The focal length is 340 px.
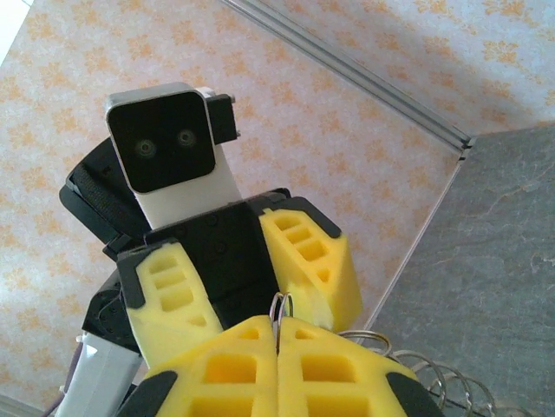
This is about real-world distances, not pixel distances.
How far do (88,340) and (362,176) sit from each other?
64.0 centimetres

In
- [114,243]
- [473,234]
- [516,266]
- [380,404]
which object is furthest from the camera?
[473,234]

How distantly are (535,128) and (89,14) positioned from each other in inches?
34.43

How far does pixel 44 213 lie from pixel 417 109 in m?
0.844

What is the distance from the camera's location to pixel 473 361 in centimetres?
45.3

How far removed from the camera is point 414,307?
62.1 cm

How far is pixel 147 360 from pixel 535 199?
0.575m

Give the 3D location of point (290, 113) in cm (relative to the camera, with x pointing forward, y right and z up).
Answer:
(75.3, 2.0, 20.4)

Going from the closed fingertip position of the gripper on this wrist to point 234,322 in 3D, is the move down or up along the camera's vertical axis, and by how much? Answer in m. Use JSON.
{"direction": "down", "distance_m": 0.025}

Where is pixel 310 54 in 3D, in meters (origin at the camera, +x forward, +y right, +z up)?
(0.735, 0.063, 0.329)

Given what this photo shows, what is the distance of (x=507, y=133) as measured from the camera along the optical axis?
2.056 ft

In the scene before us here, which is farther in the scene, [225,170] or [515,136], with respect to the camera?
[515,136]

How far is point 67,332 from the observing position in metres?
0.748

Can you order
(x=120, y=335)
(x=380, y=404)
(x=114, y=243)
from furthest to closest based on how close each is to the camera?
(x=120, y=335)
(x=114, y=243)
(x=380, y=404)

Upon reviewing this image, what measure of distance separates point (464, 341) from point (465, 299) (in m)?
0.067

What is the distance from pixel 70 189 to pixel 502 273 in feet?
1.766

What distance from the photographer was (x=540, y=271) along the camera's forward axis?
43.1 cm

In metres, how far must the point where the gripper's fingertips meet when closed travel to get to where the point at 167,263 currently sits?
0.064

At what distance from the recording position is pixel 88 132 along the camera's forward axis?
713mm

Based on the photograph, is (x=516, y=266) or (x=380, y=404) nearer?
(x=380, y=404)

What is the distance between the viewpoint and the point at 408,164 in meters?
0.792

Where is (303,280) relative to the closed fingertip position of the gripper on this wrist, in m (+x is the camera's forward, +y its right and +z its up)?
(0.033, 0.008, 0.007)

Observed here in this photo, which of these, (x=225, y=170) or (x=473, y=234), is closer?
(x=225, y=170)

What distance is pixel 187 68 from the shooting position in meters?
0.721

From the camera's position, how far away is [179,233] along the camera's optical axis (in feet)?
0.527

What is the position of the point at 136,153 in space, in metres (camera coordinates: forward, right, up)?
(0.149, -0.064, 0.023)

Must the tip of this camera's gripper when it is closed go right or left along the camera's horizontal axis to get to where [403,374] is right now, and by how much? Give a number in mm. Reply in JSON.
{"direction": "right", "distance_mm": 22}
